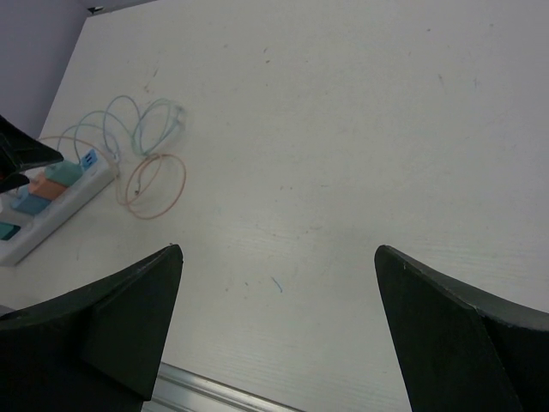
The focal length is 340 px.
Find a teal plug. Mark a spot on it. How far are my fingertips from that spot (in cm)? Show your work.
Where the fingertips would meet: at (278, 252), depth ≈ 14.9 cm
Teal plug: at (65, 172), depth ≈ 59.1 cm
Forward = object depth - fingertip depth = 59.1 - 14.9 = 44.2 cm
Right of the fingertips ≈ -38.0 cm
Down from the fingertips ≈ -8.7 cm
Distance = √(forward² + right² + down²) = √(44.2² + (-38.0)² + (-8.7)²) = 58.9 cm
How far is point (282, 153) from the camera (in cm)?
49.6
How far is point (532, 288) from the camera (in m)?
0.336
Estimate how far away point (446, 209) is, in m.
0.388
